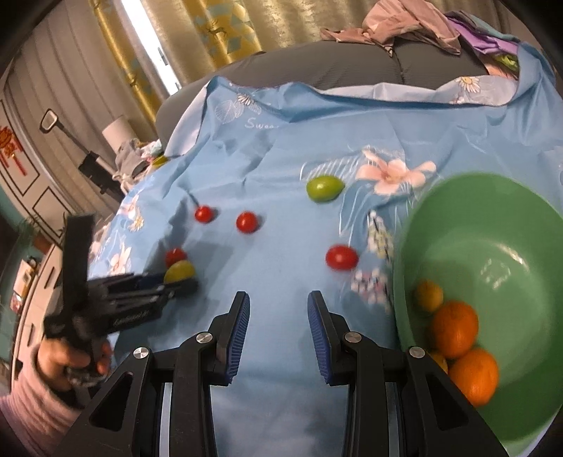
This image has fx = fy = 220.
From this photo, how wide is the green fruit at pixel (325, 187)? 5 centimeters
